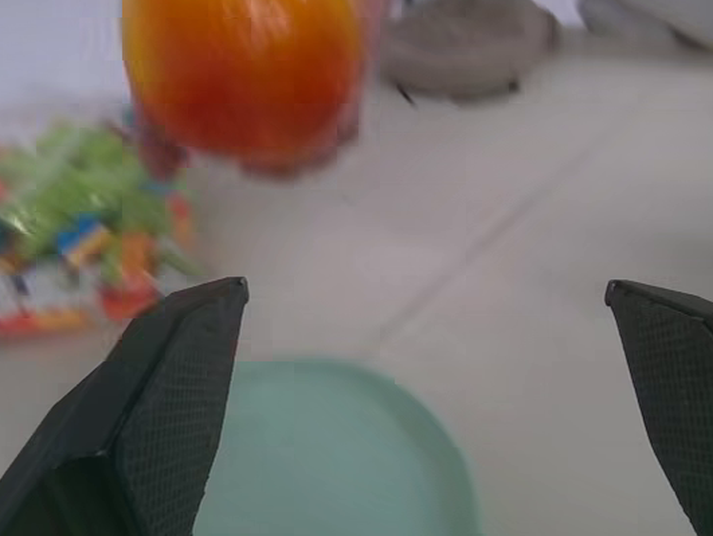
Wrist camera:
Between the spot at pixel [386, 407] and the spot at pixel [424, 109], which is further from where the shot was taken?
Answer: Looks like the spot at pixel [424, 109].
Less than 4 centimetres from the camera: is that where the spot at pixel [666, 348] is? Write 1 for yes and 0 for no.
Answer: 0
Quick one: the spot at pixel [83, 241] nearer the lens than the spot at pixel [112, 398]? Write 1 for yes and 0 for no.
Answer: 0
